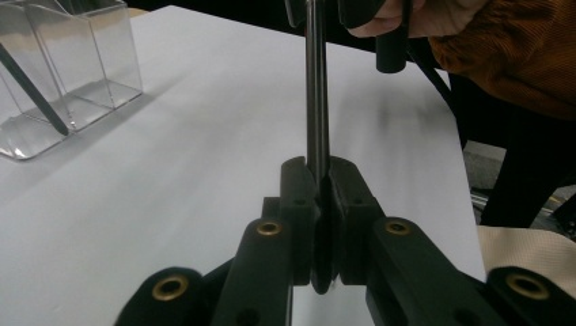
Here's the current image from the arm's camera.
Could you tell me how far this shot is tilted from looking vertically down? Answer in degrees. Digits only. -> 49
